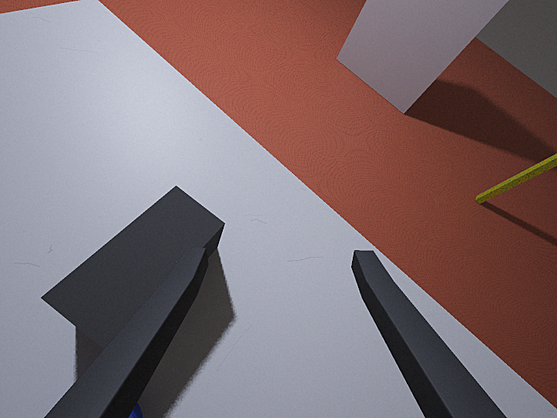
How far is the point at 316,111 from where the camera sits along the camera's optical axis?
1709mm

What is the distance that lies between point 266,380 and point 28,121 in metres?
0.326

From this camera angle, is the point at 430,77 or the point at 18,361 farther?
the point at 430,77

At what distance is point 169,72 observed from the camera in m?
0.340

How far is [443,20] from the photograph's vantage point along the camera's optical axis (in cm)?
154.8

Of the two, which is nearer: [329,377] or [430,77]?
[329,377]

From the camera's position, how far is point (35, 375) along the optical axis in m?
0.178

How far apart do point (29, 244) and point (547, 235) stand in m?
2.661

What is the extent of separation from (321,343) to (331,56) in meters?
2.289

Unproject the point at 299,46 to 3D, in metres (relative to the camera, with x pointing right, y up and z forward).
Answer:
(0.161, 1.227, 1.996)

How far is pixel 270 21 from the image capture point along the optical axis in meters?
2.035

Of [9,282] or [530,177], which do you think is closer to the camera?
[9,282]

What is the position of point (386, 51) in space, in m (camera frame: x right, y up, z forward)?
(0.746, 1.089, 1.824)

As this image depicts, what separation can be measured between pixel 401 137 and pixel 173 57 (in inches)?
61.61

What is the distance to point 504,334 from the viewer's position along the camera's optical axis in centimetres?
135.3

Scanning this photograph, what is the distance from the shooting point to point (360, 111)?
1.856 metres

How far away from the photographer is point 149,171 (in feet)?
0.886
